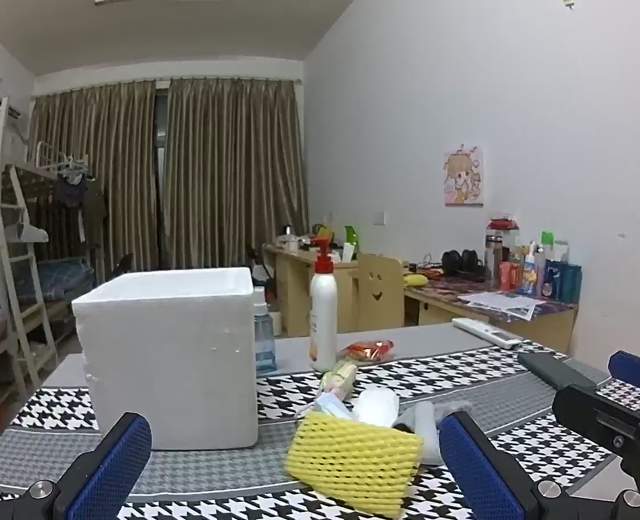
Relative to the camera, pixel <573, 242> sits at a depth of 112 centimeters.
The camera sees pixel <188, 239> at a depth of 372 centimeters.
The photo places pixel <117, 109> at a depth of 330 centimeters.
